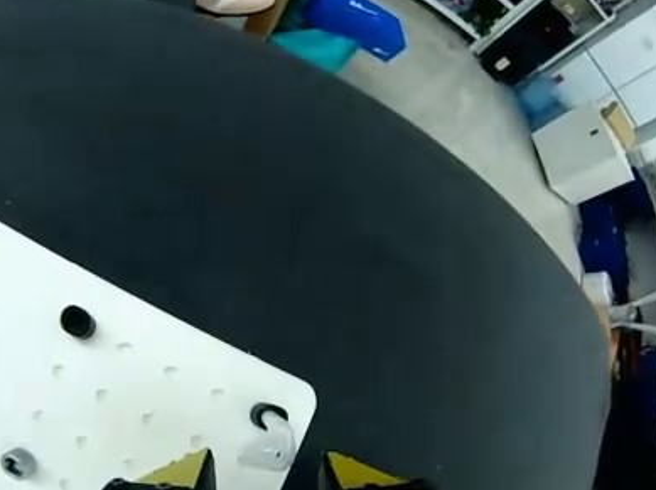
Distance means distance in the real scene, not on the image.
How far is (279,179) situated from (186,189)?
0.154 ft

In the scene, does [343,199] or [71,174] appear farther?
[343,199]

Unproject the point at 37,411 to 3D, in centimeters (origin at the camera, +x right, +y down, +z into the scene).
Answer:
(-10.5, 5.6, 8.6)

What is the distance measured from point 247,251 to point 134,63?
0.14 m

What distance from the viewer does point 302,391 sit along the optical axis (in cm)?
13.7

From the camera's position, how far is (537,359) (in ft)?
0.78

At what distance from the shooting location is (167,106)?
0.544ft

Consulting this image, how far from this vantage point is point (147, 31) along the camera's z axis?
0.18 m

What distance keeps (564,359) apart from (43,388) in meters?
0.37

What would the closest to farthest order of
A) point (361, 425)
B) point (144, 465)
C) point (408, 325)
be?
point (144, 465) → point (361, 425) → point (408, 325)

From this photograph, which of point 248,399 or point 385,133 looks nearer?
point 248,399

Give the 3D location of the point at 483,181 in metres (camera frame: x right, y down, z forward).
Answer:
(0.128, -0.057, 0.272)

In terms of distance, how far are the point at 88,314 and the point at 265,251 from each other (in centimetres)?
8.2

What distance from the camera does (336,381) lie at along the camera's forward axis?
0.15 m

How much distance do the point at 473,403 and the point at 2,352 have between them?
243mm

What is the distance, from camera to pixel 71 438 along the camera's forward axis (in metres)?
0.09

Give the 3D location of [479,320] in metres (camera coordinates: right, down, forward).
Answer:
(0.100, 0.044, 0.213)

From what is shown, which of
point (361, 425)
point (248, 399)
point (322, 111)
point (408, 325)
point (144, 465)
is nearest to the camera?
point (144, 465)

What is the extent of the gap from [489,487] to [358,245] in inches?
7.10

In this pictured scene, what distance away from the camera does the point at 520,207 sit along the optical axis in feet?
5.87

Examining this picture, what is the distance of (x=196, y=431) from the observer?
0.367 feet

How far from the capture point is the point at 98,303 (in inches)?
4.42

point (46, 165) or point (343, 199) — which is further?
point (343, 199)
